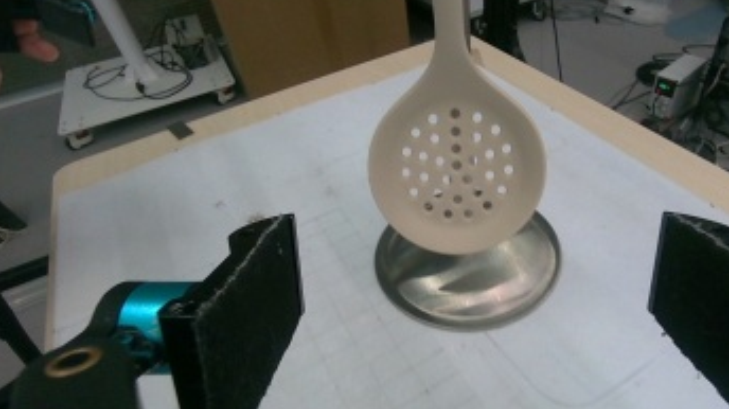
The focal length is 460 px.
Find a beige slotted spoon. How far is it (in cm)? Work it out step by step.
Pixel: (456, 153)
Endpoints: (403, 95), (542, 142)
Size in pixels = √((542 - 403)² + (142 - 95)²) = 147 px
Actual size ≈ 8.7 cm
Depth = focal length · actual size / size in pixels = 460 · 8.7 / 147 = 27.2 cm
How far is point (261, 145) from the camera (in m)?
0.52
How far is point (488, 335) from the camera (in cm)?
31.3
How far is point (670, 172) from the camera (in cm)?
42.2
